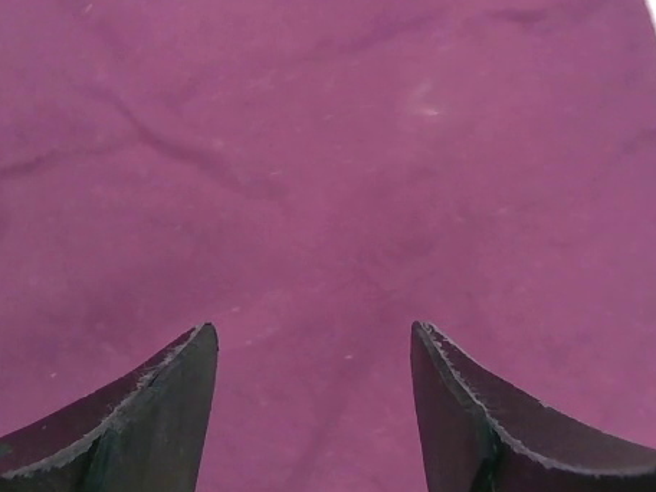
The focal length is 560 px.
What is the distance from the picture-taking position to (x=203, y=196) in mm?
271

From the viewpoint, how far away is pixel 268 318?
280mm

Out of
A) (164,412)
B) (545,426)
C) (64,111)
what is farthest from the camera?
(64,111)

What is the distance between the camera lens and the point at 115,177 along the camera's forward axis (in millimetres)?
264

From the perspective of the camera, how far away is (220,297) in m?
0.276

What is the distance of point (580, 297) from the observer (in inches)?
12.05

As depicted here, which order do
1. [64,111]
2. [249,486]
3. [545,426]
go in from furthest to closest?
1. [249,486]
2. [64,111]
3. [545,426]

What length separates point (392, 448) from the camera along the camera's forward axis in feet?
0.972

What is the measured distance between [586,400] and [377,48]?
0.225 meters

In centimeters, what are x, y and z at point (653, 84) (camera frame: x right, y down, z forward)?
(18.1, -9.0, 30.2)

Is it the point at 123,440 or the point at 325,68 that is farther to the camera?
the point at 325,68

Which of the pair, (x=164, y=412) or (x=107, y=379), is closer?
(x=164, y=412)

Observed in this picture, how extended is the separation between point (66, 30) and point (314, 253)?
15.3 cm

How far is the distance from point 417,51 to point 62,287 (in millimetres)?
206

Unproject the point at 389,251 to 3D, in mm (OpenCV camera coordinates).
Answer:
(31, 3, 286)

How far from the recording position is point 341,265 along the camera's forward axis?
283 millimetres

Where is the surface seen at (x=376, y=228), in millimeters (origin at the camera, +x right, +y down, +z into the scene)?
(25, -9, 284)

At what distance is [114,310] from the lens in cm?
26.9

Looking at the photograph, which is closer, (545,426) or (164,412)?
(545,426)

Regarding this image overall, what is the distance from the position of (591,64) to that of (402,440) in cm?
22.6

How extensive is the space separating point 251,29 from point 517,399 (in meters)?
0.227

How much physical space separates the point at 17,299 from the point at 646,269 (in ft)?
1.076

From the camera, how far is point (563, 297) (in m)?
0.305
